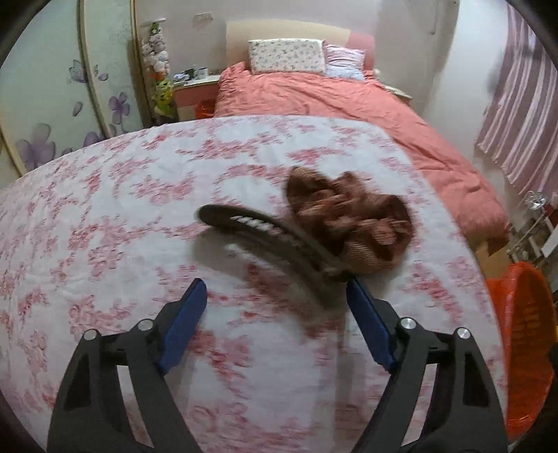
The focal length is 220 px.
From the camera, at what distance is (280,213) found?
0.16m

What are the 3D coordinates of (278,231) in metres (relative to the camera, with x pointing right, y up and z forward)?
(0.000, -0.002, 0.135)

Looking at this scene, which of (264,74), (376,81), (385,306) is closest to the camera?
(385,306)

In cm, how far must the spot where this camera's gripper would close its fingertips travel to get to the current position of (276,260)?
1.5

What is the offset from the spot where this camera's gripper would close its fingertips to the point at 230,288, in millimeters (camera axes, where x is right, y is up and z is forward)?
(-28, -1, -8)

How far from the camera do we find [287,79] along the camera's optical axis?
1.32m

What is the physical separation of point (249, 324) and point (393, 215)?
0.383 feet

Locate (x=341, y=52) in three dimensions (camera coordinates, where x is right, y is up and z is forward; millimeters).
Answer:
(590, 1645, 1442)

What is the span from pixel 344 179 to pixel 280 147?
0.318 feet

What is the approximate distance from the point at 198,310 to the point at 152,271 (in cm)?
5.0

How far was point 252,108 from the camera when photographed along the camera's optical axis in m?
0.91

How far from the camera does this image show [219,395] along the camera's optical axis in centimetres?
8.3

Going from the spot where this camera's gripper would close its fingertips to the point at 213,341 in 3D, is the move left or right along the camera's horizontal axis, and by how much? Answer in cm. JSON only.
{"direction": "left", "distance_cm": 3.5}

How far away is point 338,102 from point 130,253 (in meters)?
1.31

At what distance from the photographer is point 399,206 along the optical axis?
0.444ft

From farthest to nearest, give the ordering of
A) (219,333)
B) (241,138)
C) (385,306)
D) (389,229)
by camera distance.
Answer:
(241,138) → (389,229) → (219,333) → (385,306)

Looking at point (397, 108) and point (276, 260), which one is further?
point (397, 108)

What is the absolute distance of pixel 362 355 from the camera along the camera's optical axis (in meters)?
0.10

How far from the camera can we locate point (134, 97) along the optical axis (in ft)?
4.51

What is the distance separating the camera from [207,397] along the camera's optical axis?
3.19 inches

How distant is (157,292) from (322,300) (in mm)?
102

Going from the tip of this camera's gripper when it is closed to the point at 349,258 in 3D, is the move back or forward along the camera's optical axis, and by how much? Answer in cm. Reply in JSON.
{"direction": "back", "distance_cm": 2.0}

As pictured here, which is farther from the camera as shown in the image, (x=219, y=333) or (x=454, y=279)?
(x=454, y=279)

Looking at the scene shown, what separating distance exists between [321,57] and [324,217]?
2.02 meters

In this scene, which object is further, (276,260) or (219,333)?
(276,260)

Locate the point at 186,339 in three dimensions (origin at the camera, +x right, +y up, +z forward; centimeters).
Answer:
(-4.2, -5.1, 8.1)

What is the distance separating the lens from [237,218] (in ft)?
0.45
